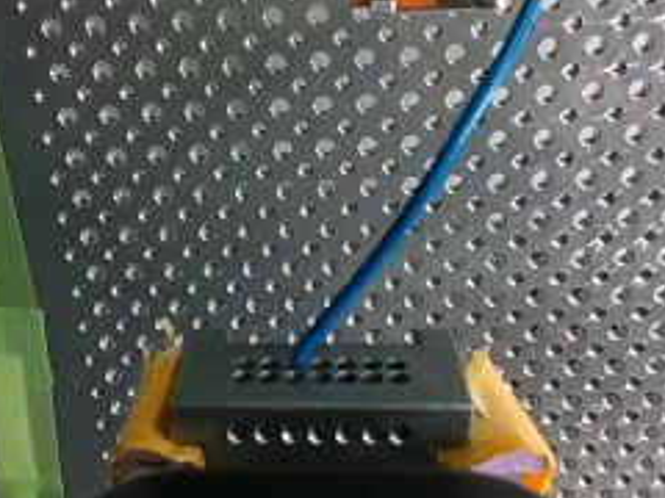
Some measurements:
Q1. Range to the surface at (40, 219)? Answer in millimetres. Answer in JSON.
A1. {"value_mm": 408}

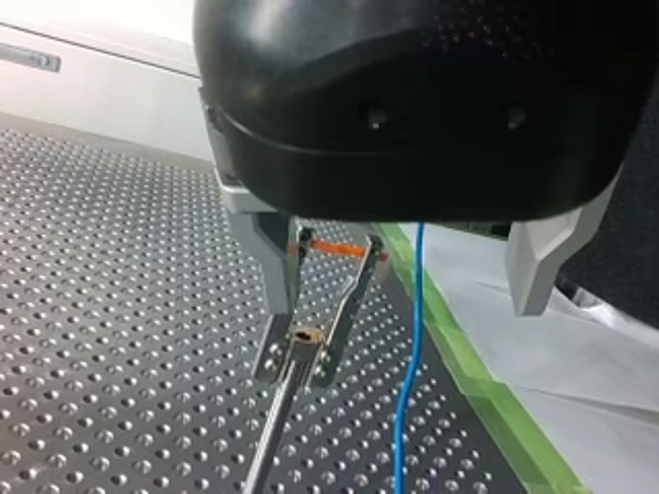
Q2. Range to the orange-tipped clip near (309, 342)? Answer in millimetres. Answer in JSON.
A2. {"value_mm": 232}

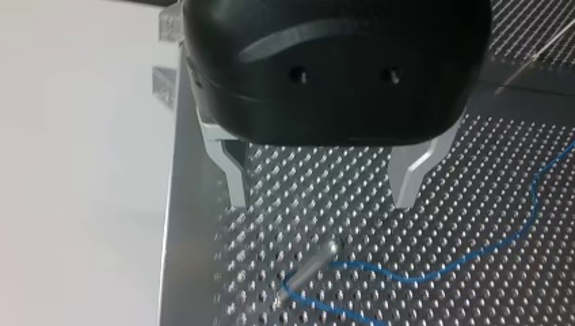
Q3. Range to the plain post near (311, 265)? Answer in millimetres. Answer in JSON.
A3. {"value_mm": 308}

